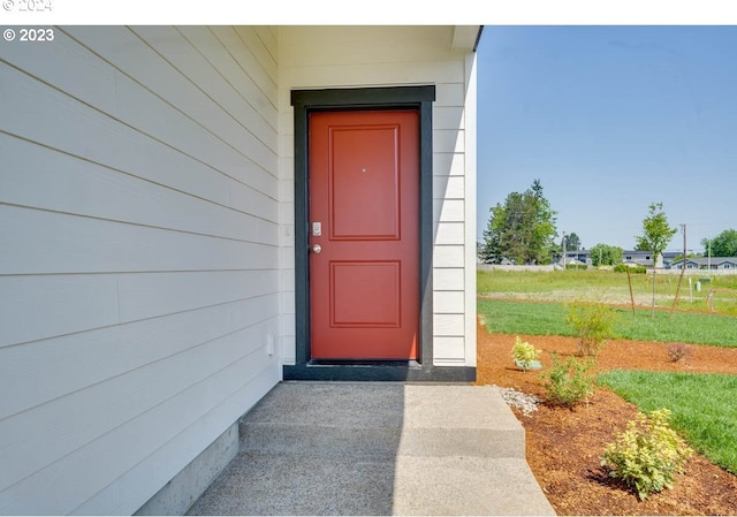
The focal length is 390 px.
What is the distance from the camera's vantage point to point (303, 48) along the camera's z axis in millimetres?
2818

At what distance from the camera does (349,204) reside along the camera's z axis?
9.41 feet

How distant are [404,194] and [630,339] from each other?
4.05 metres

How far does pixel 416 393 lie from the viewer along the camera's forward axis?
2.57 meters

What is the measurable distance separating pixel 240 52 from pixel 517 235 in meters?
6.37

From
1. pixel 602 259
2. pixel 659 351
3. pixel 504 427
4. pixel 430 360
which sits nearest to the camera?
pixel 504 427

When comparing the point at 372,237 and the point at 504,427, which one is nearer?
the point at 504,427

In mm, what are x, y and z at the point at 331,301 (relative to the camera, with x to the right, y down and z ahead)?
(-278, 316, 2891)

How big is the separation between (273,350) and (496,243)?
5.44m

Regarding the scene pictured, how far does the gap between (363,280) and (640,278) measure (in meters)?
5.44

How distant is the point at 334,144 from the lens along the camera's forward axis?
2879 mm

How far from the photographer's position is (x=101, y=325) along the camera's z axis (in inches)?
44.9

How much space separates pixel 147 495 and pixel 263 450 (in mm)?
784

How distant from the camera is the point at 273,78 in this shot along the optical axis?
2725mm

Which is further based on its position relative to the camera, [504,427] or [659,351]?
[659,351]

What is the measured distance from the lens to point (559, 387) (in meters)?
2.82

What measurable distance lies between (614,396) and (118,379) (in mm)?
3468

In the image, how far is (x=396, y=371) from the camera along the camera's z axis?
2762 millimetres

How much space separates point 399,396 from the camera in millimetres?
2500

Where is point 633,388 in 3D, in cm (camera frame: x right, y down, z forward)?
(224, 110, 329)

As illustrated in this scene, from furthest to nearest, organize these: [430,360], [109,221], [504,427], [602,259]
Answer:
[602,259], [430,360], [504,427], [109,221]

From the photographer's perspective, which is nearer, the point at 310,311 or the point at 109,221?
the point at 109,221

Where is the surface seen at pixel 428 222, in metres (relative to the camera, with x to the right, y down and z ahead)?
(0.43, -0.25, 2.75)
